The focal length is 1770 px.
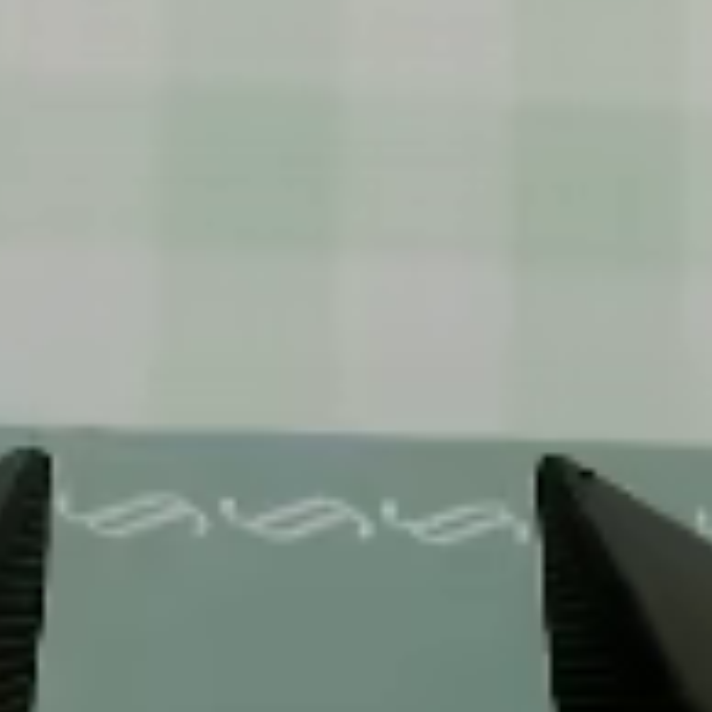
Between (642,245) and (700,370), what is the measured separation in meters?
0.030

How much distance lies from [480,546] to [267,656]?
51 mm

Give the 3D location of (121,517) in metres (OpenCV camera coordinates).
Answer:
(-0.049, 0.034, 0.371)

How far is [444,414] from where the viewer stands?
0.383 meters

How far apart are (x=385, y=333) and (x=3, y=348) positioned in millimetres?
82

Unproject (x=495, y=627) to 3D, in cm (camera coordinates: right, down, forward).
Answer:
(3.0, 5.8, 38.0)

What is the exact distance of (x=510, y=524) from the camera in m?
0.383

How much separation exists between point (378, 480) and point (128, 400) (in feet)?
0.183

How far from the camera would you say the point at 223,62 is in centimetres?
38.6

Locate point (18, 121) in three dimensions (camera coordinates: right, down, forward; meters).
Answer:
(-0.073, -0.051, 0.378)

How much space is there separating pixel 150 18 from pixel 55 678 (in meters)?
0.143

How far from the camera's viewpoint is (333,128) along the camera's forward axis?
38.7 cm

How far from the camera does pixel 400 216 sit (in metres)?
0.387

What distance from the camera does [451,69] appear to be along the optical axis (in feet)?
1.288

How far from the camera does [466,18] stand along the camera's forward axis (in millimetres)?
394

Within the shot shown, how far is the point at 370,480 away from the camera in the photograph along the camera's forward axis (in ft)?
1.245

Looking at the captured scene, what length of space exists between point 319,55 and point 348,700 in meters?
0.140

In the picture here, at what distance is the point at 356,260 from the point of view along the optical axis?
1.261 feet
